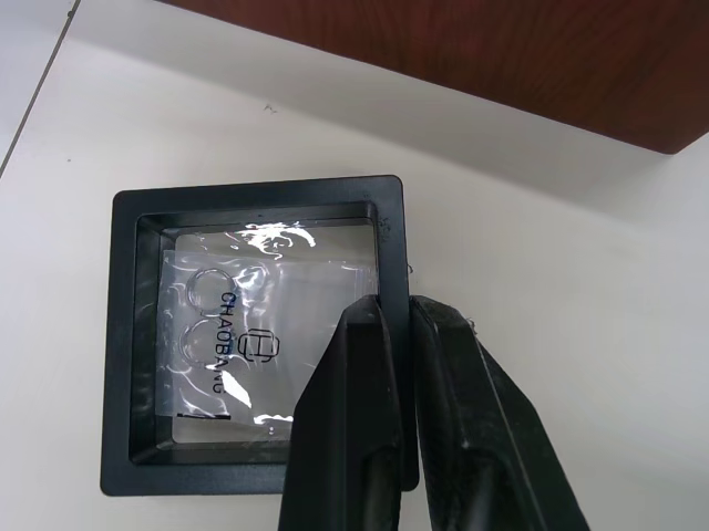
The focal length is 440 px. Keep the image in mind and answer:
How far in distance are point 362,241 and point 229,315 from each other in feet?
0.118

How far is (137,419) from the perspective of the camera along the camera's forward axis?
9.5 cm

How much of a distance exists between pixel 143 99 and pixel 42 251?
5.5cm

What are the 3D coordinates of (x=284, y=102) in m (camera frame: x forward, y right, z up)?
(0.128, -0.020, 0.048)

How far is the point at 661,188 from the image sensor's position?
10.8 cm

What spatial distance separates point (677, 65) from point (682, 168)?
0.035 m

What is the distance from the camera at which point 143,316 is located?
0.328 ft

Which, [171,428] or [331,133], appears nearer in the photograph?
[171,428]

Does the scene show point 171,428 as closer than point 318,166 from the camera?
Yes

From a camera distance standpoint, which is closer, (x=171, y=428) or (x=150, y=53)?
(x=171, y=428)

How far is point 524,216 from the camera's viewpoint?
11.2 cm

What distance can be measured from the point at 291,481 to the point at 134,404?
0.055m

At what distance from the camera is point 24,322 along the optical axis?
126mm

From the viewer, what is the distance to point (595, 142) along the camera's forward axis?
113 mm

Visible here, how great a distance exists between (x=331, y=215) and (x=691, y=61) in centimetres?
7.7

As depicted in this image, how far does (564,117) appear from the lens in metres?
0.114

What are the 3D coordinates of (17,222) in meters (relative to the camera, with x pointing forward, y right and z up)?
(0.132, -0.103, 0.013)

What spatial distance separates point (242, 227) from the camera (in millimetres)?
107

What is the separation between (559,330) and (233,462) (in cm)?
8.1

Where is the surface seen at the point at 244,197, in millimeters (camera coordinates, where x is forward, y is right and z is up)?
(99, -25, 15)

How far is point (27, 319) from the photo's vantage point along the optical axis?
126 mm
